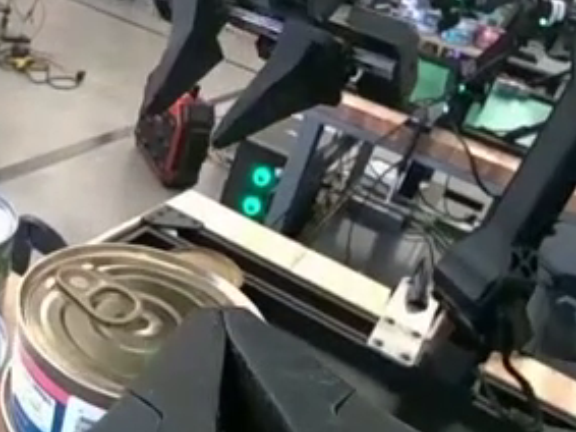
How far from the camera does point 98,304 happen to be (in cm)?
21.9

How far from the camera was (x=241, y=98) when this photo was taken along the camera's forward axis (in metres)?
0.37

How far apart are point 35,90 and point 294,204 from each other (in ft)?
7.23

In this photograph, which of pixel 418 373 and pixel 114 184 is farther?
pixel 114 184

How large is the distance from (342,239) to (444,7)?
0.91 metres

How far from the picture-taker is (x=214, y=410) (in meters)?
0.07

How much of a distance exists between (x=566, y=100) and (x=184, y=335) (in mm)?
576

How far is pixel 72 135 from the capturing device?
10.542ft

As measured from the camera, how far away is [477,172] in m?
1.69

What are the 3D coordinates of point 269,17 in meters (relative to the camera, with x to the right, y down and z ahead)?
(-0.012, -0.112, 0.380)

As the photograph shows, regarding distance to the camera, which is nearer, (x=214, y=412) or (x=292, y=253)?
(x=214, y=412)

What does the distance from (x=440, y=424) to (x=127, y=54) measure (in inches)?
174.23

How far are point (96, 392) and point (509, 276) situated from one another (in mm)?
519

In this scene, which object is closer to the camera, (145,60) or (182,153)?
(182,153)

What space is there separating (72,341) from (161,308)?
0.04m

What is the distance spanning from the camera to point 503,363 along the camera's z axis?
72.0 cm

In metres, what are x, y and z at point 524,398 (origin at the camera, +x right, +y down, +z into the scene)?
(0.236, 0.187, 0.723)

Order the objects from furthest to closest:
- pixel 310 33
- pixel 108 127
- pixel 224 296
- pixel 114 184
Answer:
pixel 108 127
pixel 114 184
pixel 310 33
pixel 224 296

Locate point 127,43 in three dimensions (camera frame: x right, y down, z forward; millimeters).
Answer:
(-1210, -1295, 4845)

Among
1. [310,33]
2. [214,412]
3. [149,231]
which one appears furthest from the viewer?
[149,231]

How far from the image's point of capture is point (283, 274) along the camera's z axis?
0.81 meters

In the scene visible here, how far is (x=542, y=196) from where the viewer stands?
619 millimetres

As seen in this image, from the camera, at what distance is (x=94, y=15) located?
5.13 m
